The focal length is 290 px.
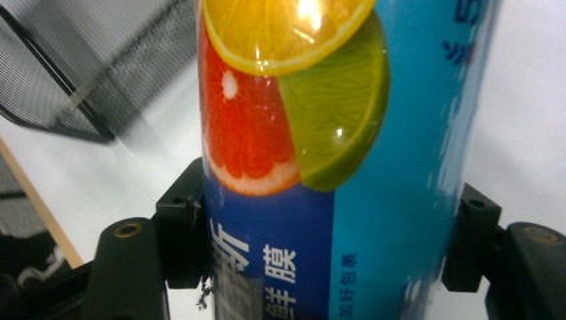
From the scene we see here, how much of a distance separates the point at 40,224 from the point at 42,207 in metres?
0.014

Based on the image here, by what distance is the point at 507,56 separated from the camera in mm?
179

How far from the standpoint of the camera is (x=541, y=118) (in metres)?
0.172

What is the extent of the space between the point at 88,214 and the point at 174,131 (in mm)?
88

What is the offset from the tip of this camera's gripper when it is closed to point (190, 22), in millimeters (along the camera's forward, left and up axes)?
(70, 67, 94)

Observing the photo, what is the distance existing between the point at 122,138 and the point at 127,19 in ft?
0.312

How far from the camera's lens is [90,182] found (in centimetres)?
21.2

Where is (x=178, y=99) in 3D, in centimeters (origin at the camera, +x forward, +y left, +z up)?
(20.9, 7.5, 4.3)

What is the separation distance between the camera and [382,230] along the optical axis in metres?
0.051

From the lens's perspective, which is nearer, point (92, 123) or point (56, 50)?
point (92, 123)

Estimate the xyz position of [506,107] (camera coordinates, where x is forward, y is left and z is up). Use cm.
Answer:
(17.6, -13.7, 3.2)

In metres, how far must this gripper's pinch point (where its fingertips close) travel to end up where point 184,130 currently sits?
0.124

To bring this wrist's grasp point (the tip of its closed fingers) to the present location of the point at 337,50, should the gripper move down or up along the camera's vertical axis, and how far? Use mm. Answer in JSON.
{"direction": "up", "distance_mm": 22}

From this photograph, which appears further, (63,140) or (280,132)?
(63,140)

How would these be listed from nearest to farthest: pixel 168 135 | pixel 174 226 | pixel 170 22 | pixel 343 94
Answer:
pixel 343 94, pixel 174 226, pixel 170 22, pixel 168 135

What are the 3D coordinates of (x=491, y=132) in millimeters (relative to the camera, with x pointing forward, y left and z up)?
(175, -127, 16)

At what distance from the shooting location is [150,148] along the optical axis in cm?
20.8

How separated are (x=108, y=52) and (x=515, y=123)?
0.943ft

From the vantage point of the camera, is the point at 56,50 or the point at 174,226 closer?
the point at 174,226

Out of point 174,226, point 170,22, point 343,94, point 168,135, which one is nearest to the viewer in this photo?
point 343,94

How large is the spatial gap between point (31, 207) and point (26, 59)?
0.120m

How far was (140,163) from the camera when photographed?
8.17 inches

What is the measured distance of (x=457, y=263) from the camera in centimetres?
7.3

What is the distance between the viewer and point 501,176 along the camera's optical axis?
0.171 m

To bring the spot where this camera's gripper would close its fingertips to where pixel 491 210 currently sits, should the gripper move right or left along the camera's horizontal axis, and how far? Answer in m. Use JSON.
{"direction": "right", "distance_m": 0.041}

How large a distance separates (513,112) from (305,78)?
191 mm

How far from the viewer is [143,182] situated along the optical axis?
0.205 meters
